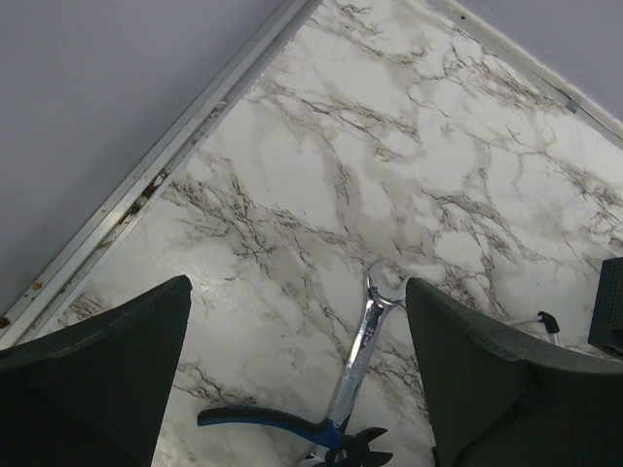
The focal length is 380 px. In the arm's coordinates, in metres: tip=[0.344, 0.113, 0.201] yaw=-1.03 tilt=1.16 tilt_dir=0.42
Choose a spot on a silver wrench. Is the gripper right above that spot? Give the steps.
Silver wrench: pixel (360, 350)
Where the gripper would land: (249, 317)
Error right in the picture ~ 0.098 m
Error up in the picture ~ -0.027 m
Picture right, in the arm's axes = (cos(yaw), sin(yaw)) = (cos(-1.03), sin(-1.03)) = (0.515, -0.857)
Picture up, in the arm's axes = (-sin(yaw), cos(yaw)) = (0.857, 0.515)
Move = error right * picture right + error up * picture up = 0.098 * (0.515, -0.857) + (-0.027) * (0.857, 0.515) = (0.027, -0.098) m
New position = tip + move = (0.344, 0.113) + (0.027, -0.098) = (0.371, 0.015) m
Length of the move = sqrt(0.027**2 + (-0.098)**2) = 0.102 m
Lined up (within 0.02 m)? 0.102 >= 0.02, so no
